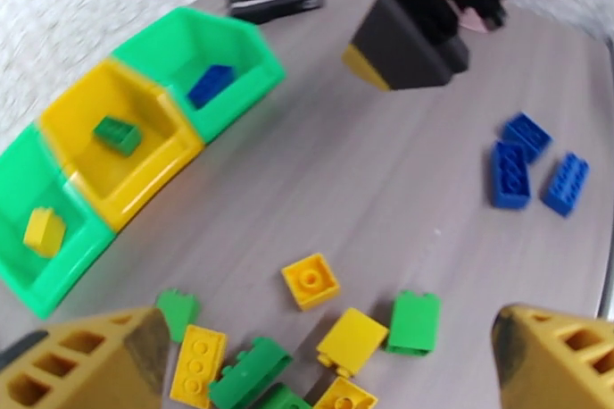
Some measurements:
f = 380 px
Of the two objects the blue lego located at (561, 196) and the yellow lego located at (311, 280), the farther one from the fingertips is the blue lego.
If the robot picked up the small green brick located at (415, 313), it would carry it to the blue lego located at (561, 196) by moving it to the right in the frame.
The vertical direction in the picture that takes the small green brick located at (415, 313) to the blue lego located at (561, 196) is up.
